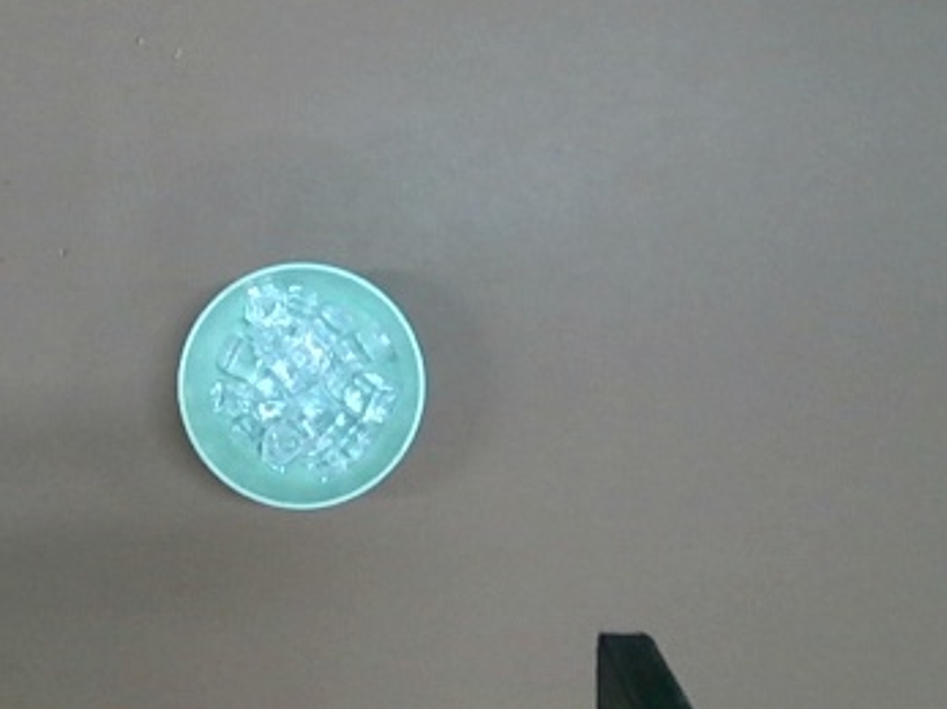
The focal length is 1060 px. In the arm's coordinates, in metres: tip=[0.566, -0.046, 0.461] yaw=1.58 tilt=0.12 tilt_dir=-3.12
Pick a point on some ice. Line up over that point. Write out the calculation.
Ice: at (301, 385)
Spot straight below the gripper: (331, 379)
Gap right in the picture ~ -0.017 m
Gap up in the picture ~ -0.004 m
Picture right, in the arm's axes = (cos(yaw), sin(yaw)) = (cos(1.58), sin(1.58)) = (-0.009, 1.000)
Picture up, in the arm's axes = (-sin(yaw), cos(yaw)) = (-1.000, -0.009)
Move = gap right * picture right + gap up * picture up = -0.017 * (-0.009, 1.000) + (-0.004) * (-1.000, -0.009) = (0.004, -0.017) m
Target = tip + move = (0.566, -0.046) + (0.004, -0.017) = (0.570, -0.063) m
Length of the move = sqrt(0.004**2 + (-0.017)**2) = 0.017 m
Lined up before moving (within 0.02 m)? 0.017 < 0.02, so yes
